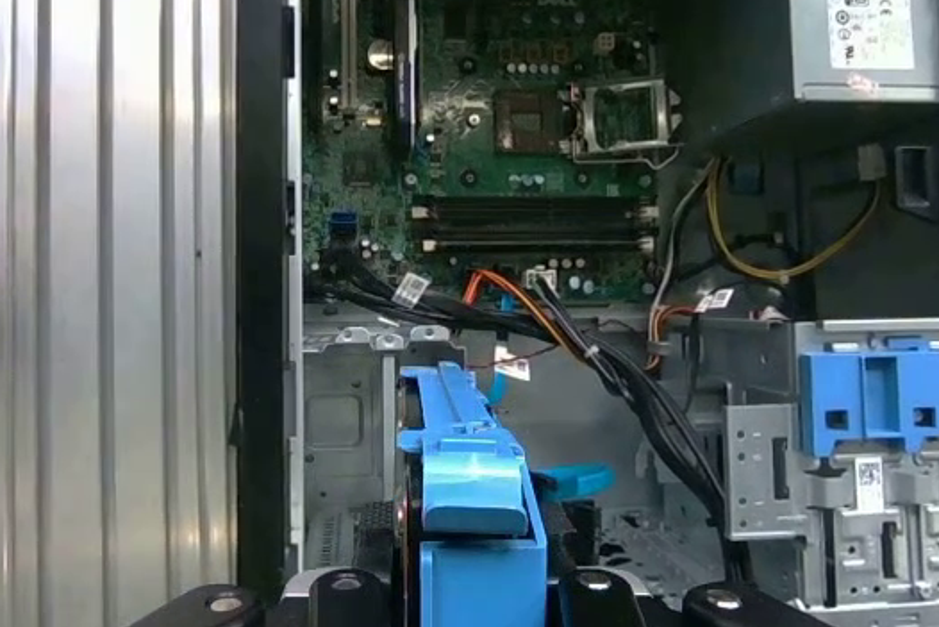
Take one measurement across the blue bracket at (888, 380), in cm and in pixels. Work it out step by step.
Real size ~ 4.0 cm
Opposite edges: (887, 349), (892, 440)
Size in the image = sqrt((892 - 887)**2 + (440 - 349)**2) = 91 px
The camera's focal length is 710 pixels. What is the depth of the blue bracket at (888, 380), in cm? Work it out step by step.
Distance from the camera = focal length * real size / size in the image = 710 * 4.0 / 91 = 31.2 cm
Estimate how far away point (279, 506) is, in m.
0.288
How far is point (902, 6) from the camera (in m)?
0.339
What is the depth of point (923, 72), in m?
0.338
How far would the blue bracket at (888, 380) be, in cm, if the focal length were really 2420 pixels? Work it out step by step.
Distance from the camera = focal length * real size / size in the image = 2420 * 4.0 / 91 = 106.4 cm
